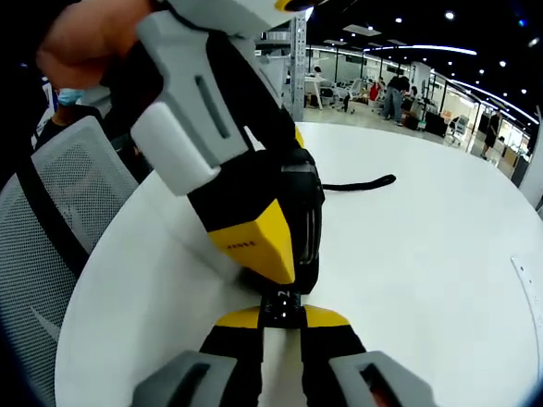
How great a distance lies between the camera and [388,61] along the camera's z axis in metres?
3.740

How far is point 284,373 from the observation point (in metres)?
0.086

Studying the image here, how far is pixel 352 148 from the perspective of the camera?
0.337m

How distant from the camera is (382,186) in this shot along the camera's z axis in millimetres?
237

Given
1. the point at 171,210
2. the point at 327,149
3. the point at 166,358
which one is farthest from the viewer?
the point at 327,149

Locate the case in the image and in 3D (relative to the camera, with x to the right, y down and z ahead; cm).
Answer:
[300,209], at (1.5, 0.3, 10.3)

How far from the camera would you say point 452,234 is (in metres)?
0.160

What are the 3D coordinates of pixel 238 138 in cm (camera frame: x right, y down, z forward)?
(-1.2, -2.4, 6.7)

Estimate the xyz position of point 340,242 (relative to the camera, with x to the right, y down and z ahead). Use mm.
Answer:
(63, 35, 167)

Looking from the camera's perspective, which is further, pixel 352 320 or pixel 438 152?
pixel 438 152

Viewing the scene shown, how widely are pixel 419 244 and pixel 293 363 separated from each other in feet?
0.541

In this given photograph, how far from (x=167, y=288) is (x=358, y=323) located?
150 millimetres

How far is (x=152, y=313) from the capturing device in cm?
11.6

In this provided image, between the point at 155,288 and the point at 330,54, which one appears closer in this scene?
the point at 155,288

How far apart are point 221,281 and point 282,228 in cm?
8.5

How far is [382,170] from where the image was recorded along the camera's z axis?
0.272 metres

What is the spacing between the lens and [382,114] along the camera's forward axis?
12.287ft

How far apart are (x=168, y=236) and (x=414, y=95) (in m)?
5.462
